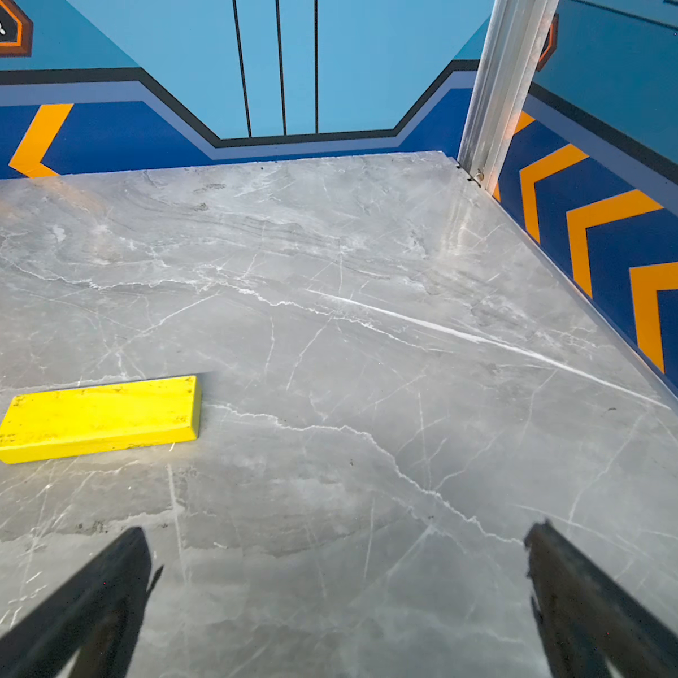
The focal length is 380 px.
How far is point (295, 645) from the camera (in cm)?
14.5
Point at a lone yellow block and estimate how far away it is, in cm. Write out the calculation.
Pixel: (98, 420)
Edges: (91, 386), (100, 452)
Span in the image = √((100 − 91)² + (452 − 386)²) = 67 px
True span ≈ 3.3 cm
Depth = focal length × true span / span in the image = 380 × 3.3 / 67 = 18.7 cm
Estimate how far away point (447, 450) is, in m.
0.200
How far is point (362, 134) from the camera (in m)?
0.433
